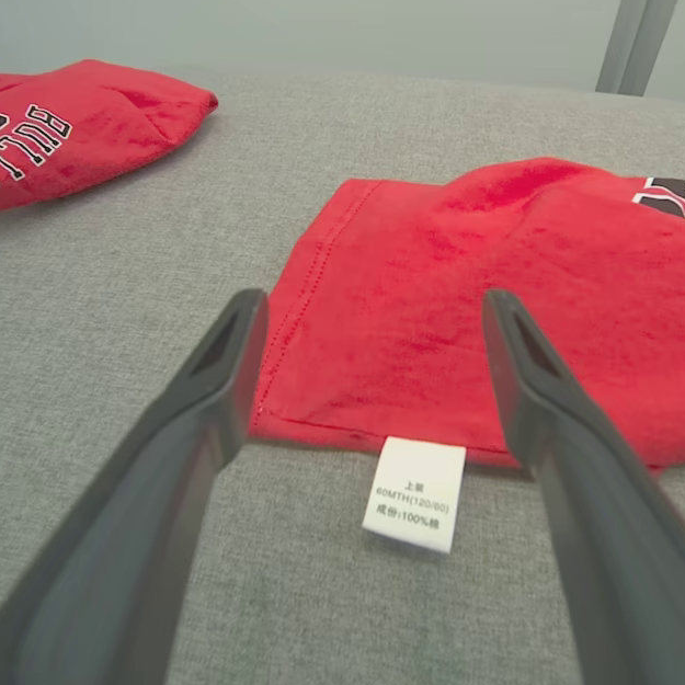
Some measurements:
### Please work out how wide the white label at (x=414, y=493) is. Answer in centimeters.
Best guess: 2.6 centimeters.

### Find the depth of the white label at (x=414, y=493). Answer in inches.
Approximately 6.3 inches.

